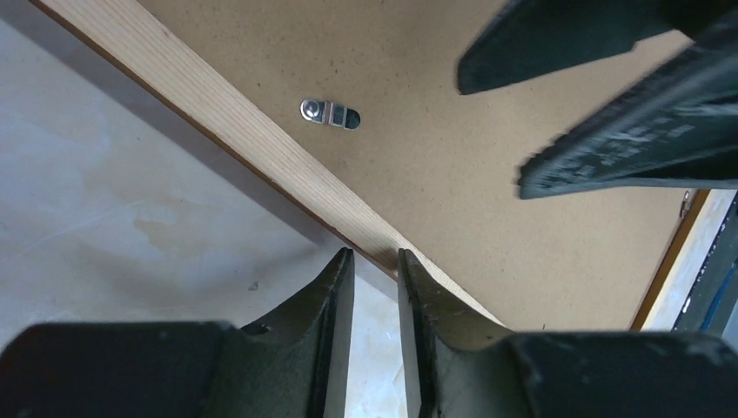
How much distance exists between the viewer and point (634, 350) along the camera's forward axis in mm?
32

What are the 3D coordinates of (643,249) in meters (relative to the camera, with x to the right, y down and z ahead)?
(0.205, 0.031, 0.284)

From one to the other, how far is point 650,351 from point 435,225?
137 millimetres

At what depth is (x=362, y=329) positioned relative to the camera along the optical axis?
0.570 feet

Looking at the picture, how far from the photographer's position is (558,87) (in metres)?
0.199

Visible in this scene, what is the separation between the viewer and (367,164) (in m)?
0.147

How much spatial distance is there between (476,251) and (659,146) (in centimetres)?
10.5

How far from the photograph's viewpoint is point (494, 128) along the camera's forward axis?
7.07 inches

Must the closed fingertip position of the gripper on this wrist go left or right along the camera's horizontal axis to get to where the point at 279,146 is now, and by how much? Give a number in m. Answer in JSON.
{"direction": "left", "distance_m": 0.030}

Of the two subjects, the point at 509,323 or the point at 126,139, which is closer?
the point at 126,139

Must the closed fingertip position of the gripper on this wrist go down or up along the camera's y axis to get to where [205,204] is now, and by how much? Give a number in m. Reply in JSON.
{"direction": "up", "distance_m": 0.021}

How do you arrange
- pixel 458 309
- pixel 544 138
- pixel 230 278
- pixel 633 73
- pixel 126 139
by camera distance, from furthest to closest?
pixel 633 73 > pixel 544 138 > pixel 230 278 > pixel 126 139 > pixel 458 309

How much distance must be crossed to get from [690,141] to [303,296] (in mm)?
101

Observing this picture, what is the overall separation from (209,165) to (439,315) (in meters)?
0.092

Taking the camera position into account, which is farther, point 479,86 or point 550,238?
point 550,238

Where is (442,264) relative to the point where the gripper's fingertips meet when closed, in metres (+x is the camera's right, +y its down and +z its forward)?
(0.031, 0.006, 0.025)

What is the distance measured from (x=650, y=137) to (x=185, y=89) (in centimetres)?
11.7

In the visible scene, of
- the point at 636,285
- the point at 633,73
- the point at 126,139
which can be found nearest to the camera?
the point at 126,139

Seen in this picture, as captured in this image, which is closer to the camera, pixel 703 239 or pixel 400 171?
pixel 400 171

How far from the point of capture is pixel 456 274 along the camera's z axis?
0.180 m

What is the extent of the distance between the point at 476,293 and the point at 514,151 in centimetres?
7.4

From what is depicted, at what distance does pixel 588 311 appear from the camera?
0.835ft

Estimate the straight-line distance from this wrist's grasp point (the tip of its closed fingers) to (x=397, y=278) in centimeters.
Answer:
1.2

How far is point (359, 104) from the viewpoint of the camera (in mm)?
141

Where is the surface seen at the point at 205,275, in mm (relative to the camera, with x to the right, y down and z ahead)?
(-60, 24, 134)

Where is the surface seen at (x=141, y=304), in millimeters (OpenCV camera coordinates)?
(-78, 32, 124)

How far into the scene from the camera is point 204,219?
0.130 meters
